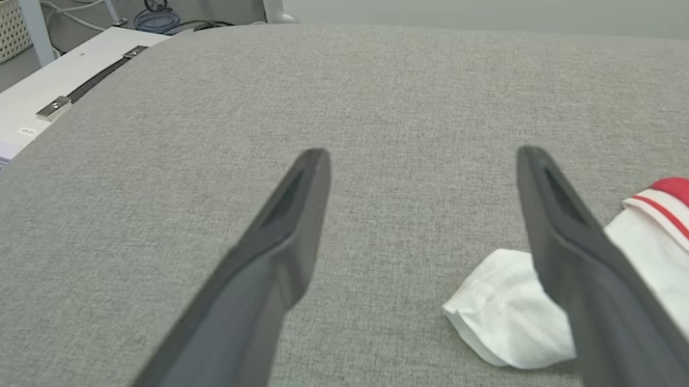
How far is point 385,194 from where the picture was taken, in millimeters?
254 millimeters.
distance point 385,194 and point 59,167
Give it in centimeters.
21.3 centimeters.
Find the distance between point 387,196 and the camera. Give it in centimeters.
25.3 centimeters.
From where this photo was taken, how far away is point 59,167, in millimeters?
320 millimeters.
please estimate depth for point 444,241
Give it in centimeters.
22.8 centimeters.
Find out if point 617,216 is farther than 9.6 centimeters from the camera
Yes.
